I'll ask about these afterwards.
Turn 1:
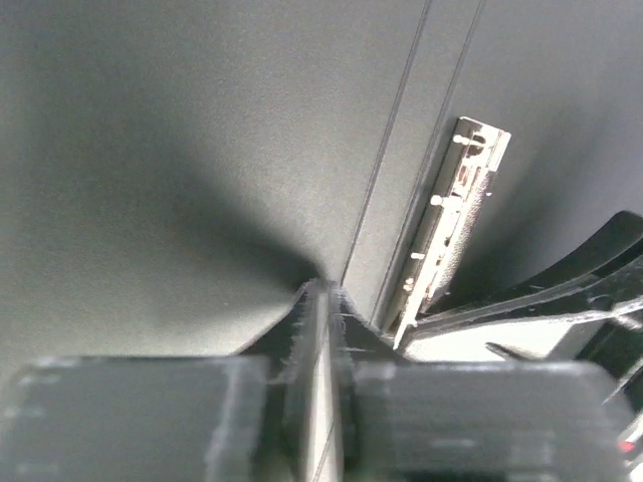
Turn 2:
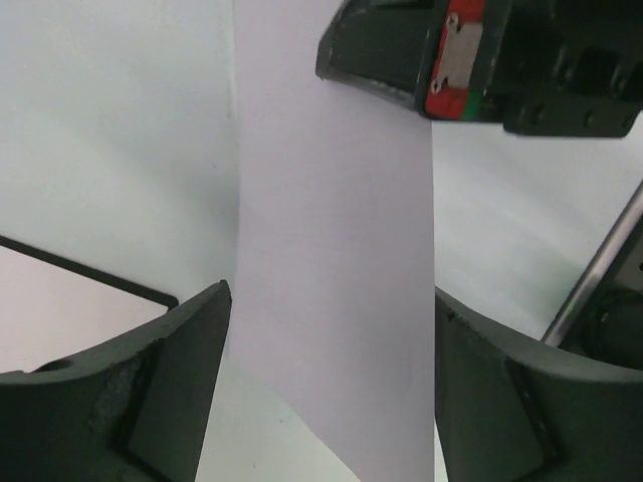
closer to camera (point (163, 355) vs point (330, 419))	point (163, 355)
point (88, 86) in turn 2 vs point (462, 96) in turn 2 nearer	point (462, 96) in turn 2
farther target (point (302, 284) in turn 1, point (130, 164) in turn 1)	point (302, 284) in turn 1
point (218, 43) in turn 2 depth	30 cm
